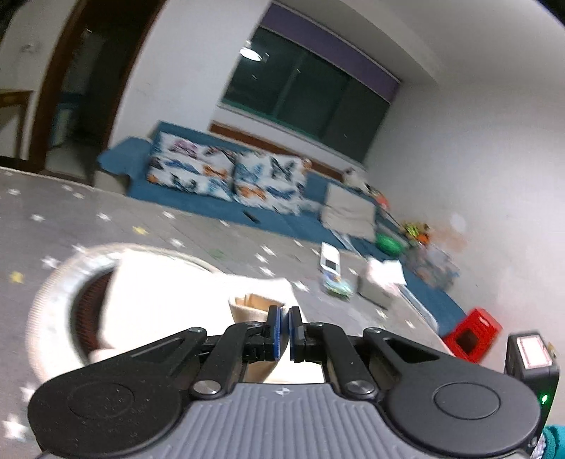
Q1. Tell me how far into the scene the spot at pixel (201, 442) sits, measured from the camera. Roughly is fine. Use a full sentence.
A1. In this image, the depth of the spot at pixel (201, 442) is roughly 4 cm.

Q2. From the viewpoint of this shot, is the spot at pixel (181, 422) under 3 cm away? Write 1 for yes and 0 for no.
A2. 0

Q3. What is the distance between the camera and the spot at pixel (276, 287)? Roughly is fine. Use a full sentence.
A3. The spot at pixel (276, 287) sits 44 cm from the camera.

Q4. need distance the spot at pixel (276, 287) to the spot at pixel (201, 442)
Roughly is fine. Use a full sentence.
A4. A straight line from the spot at pixel (276, 287) to the spot at pixel (201, 442) would be 40 cm long.

